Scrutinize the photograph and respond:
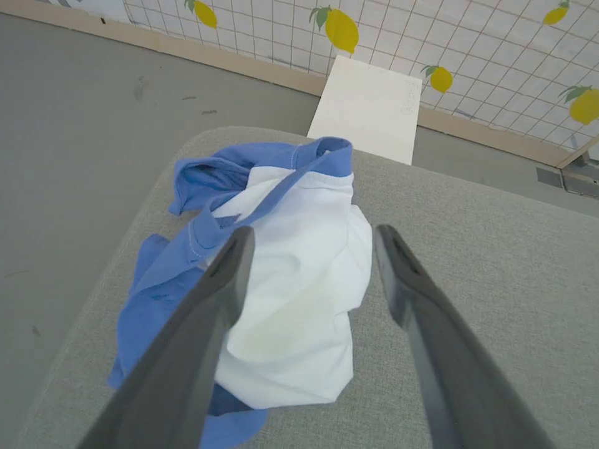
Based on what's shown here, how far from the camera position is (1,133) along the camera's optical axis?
0.75 m

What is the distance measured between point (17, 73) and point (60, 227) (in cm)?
56.0

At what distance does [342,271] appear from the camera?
19.7 cm

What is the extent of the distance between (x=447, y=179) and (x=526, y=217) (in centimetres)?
9.0

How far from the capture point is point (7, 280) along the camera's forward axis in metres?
0.60

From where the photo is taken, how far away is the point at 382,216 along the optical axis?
297 millimetres

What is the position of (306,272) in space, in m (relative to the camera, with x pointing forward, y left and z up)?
(0.182, -0.004, -0.028)

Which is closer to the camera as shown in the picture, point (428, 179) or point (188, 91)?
point (428, 179)

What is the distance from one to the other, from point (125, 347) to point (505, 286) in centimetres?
30.3

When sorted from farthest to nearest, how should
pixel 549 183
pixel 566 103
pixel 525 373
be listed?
pixel 549 183 → pixel 566 103 → pixel 525 373

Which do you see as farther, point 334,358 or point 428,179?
point 428,179

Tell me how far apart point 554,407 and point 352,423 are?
6.35 inches

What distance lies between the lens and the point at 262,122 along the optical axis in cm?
81.0

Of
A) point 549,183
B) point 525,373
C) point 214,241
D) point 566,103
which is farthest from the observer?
point 549,183

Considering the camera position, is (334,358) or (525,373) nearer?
(334,358)

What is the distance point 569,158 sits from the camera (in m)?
0.78

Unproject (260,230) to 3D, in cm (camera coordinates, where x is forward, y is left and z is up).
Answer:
(18.6, 2.4, -0.3)

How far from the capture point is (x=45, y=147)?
0.74 metres

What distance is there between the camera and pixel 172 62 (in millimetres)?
888

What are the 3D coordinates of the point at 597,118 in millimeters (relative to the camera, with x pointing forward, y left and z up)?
(657, -690, 246)

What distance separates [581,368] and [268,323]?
26.8cm

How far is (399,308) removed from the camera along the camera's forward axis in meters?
0.08
